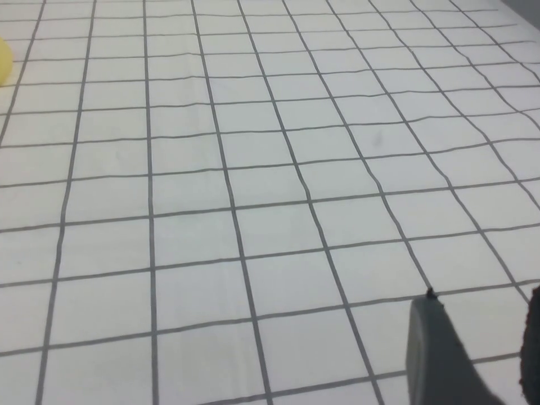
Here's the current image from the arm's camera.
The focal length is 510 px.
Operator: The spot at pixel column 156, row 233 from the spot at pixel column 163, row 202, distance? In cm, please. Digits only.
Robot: 2.6
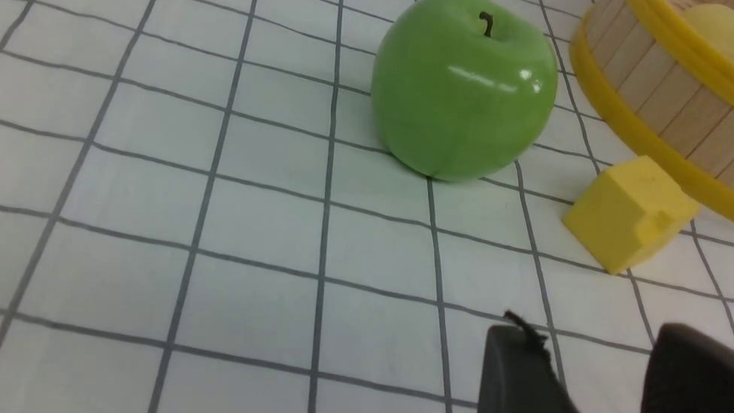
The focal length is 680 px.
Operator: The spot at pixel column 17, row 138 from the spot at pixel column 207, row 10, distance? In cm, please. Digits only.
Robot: 12.9
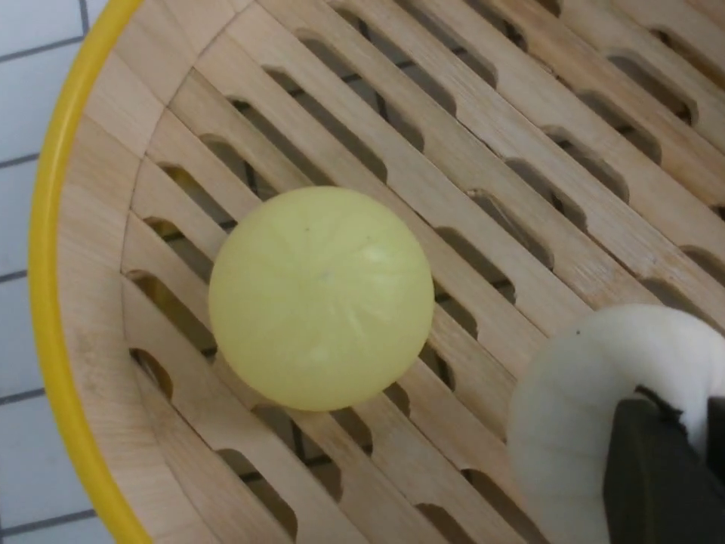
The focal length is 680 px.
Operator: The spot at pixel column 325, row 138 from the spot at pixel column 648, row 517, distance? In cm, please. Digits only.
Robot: 14.6
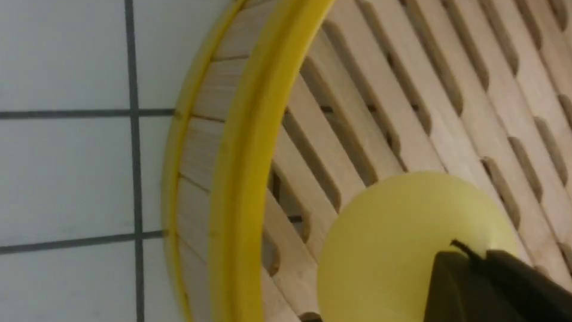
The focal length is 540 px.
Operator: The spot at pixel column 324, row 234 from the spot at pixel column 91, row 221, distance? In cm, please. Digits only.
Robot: 7.2
